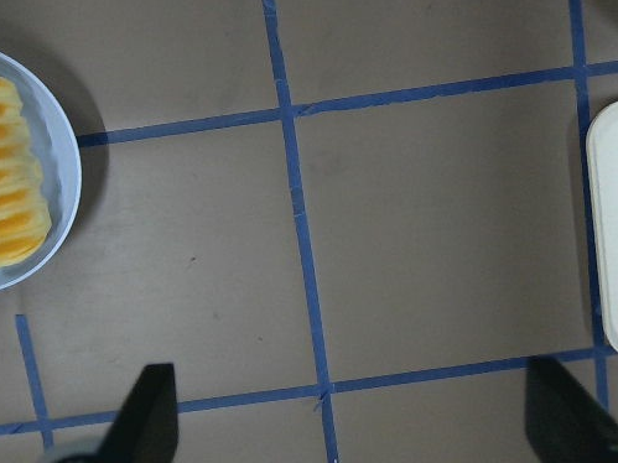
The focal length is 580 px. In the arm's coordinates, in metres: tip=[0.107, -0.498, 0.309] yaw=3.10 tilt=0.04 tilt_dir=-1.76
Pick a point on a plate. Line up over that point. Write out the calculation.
Plate: pixel (58, 149)
Spot straight below the gripper: (318, 208)
Offset right in the image ≈ -0.208 m
Offset up in the image ≈ 0.054 m
Image right, in the arm's axes = (cos(yaw), sin(yaw)) = (cos(3.10), sin(3.10)) = (-0.999, 0.042)
Image up, in the arm's axes = (-sin(yaw), cos(yaw)) = (-0.042, -0.999)
Move = offset right × image right + offset up × image up = -0.208 × (-0.999, 0.042) + 0.054 × (-0.042, -0.999) = (0.206, -0.063) m
Target = tip + move = (0.107, -0.498) + (0.206, -0.063) = (0.313, -0.561) m
Length of the move = √(0.206² + (-0.063)²) = 0.215 m
Lined up before the move (within 0.02 m)? 0.215 ≥ 0.02, so no
